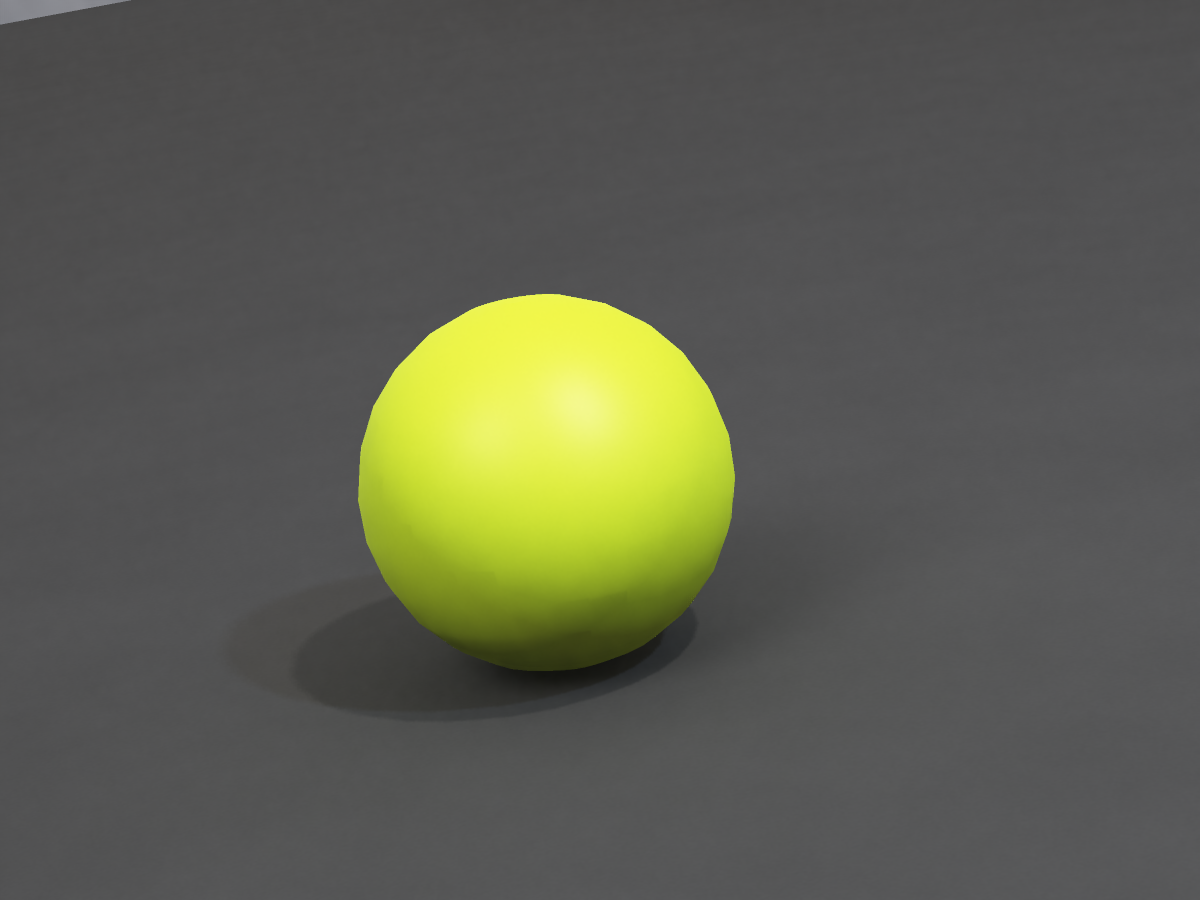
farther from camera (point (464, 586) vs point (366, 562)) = point (366, 562)
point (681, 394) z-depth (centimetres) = 37
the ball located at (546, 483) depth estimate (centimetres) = 36
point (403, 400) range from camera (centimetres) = 37
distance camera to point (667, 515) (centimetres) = 37
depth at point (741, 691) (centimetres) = 37
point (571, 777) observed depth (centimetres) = 35
